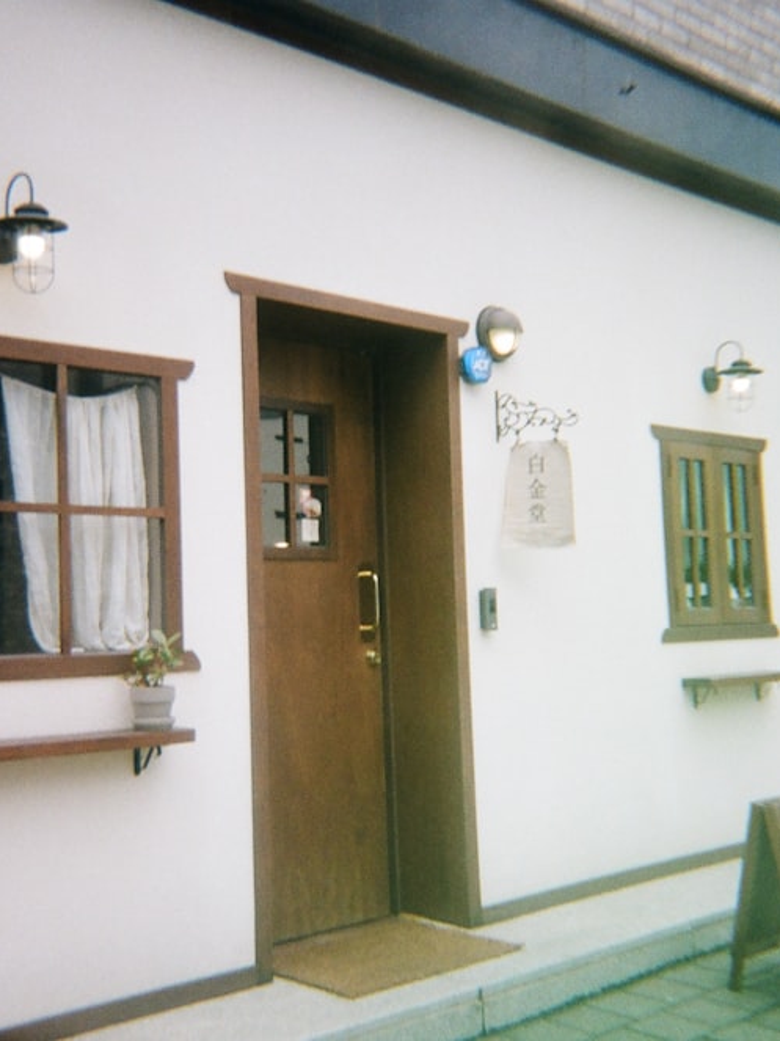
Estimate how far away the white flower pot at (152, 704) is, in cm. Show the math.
Endpoints: (152, 685), (152, 729)
True span ≈ 17.3 cm
Apparent span = 729 − 685 = 44 px
Focal length ≈ 1190 px
Distance from the camera = focal length × true span / apparent span = 1190 × 17.3 / 44 = 467.9 cm
